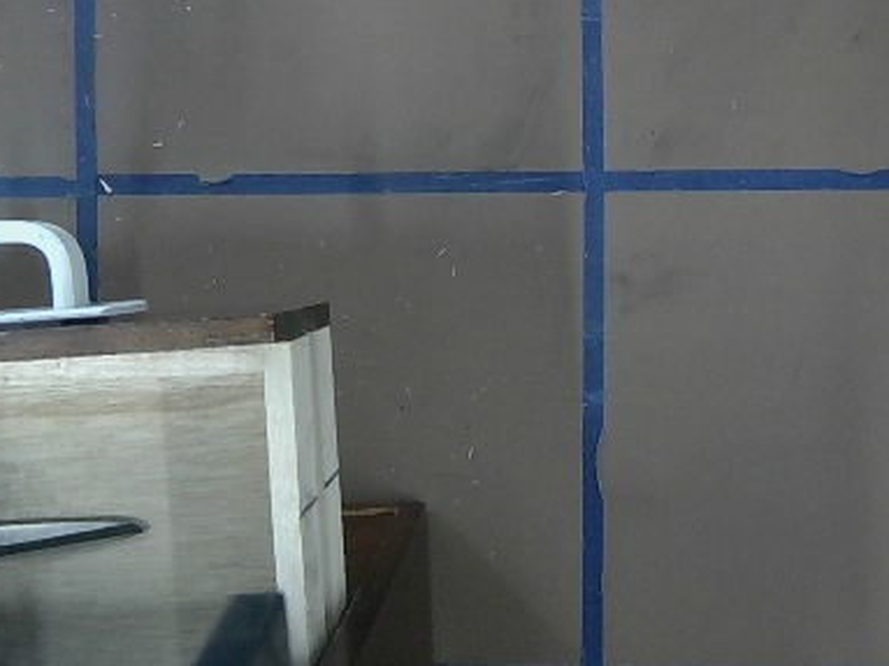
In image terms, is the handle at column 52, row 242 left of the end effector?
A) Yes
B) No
A
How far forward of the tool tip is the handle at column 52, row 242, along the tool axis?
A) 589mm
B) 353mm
B
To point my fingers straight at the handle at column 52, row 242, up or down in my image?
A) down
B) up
B
